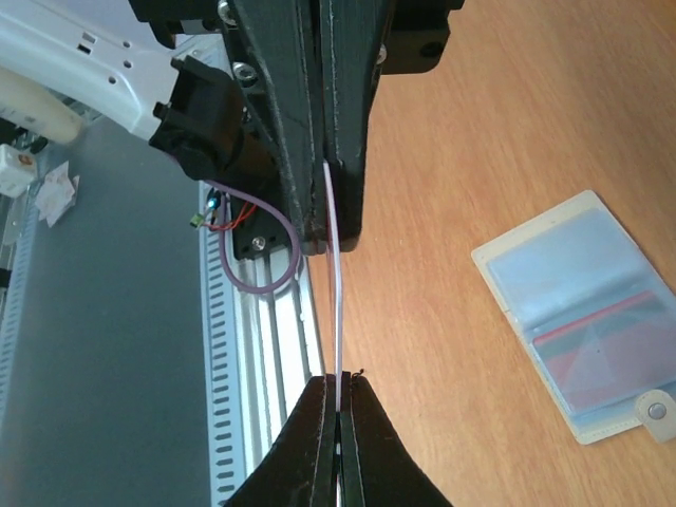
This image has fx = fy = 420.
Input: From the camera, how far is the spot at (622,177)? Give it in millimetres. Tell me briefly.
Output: From the lens, the spot at (622,177) is about 320 millimetres away.
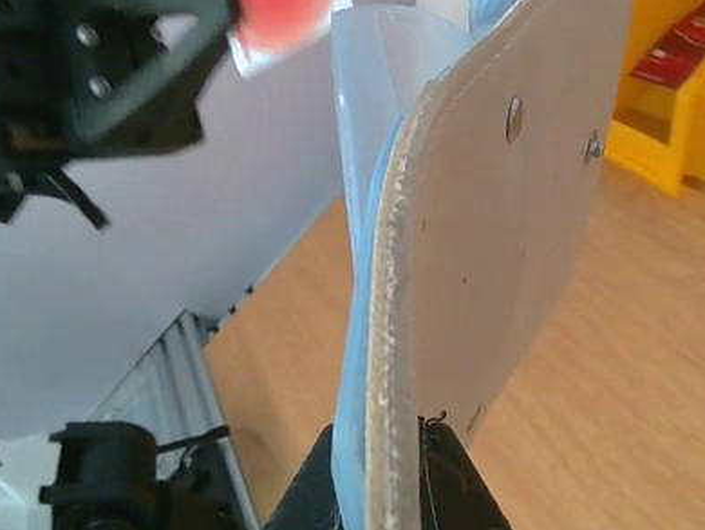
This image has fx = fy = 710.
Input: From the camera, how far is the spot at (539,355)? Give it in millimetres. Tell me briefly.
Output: From the lens, the spot at (539,355) is about 474 millimetres away.
